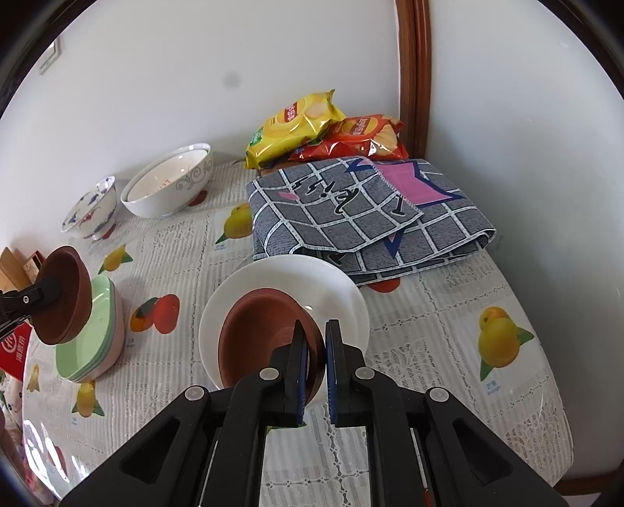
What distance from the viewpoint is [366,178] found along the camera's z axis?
287 millimetres

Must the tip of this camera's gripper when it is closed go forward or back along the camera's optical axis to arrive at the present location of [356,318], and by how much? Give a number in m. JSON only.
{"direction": "forward", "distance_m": 0.032}

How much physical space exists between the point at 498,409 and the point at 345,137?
40.9cm

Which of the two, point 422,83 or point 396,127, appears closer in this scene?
point 396,127

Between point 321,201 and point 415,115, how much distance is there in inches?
15.31

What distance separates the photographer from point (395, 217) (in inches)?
9.95

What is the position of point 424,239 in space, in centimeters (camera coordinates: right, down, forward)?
(11.4, -2.8, 23.6)

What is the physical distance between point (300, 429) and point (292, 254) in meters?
0.14

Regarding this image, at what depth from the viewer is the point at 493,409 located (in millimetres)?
140

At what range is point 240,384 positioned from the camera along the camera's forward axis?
0.07 meters

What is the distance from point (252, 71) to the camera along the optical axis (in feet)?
1.16

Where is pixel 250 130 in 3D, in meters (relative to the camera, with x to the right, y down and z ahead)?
(-0.143, -0.293, 0.447)

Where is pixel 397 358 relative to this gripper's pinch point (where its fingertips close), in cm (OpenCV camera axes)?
(6.8, 4.3, 5.8)

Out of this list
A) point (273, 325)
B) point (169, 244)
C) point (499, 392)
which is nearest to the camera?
point (273, 325)

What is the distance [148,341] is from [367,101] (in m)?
0.60

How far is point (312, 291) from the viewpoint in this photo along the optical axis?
19.3cm

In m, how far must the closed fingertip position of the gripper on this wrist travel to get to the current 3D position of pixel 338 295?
0.05

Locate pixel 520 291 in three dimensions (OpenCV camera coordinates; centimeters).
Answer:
(35.7, 4.5, 31.0)

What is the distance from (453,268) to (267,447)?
0.25m

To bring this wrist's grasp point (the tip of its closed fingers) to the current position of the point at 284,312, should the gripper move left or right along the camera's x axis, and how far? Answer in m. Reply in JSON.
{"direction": "left", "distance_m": 0.018}

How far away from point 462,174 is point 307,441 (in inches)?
19.93

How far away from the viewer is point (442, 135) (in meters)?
0.41

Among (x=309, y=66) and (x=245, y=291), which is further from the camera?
(x=309, y=66)

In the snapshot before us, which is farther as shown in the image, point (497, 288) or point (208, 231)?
point (208, 231)

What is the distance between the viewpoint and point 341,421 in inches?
2.58

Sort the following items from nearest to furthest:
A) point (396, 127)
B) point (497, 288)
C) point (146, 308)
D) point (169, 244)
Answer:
point (497, 288) → point (146, 308) → point (169, 244) → point (396, 127)

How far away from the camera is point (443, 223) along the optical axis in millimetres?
235
